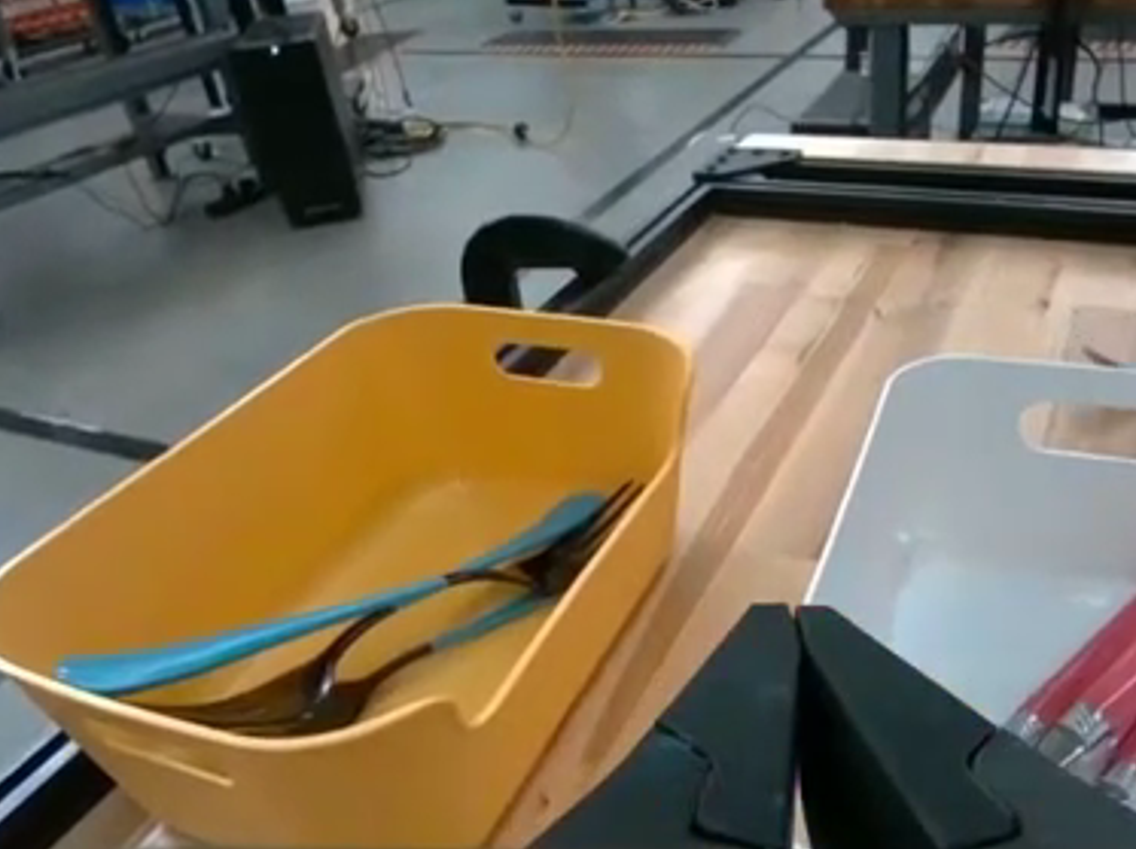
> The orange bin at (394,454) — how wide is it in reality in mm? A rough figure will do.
200
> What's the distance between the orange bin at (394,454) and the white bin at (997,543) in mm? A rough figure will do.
235
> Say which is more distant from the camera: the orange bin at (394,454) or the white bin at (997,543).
orange bin
